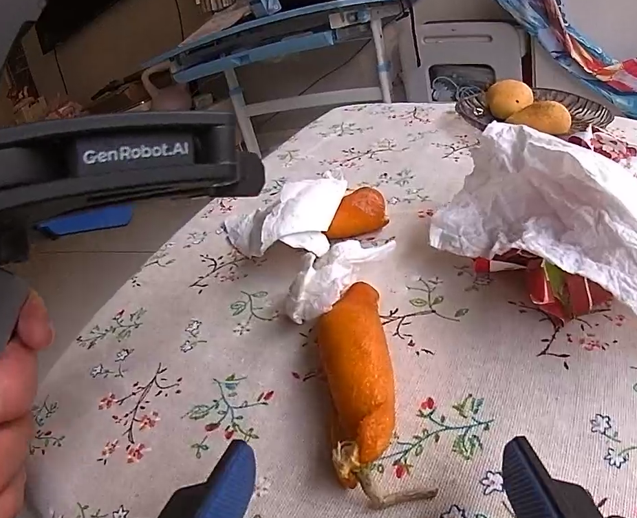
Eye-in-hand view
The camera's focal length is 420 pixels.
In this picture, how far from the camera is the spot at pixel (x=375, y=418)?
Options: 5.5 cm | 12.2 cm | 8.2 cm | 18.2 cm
12.2 cm
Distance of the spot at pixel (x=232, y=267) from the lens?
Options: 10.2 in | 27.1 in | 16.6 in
10.2 in
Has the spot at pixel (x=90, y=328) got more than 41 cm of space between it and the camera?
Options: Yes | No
No
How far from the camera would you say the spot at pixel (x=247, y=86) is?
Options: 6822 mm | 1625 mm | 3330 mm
1625 mm
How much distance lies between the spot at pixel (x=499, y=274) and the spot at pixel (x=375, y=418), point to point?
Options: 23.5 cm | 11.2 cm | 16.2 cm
11.2 cm
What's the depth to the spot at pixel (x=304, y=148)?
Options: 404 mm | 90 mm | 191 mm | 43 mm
404 mm
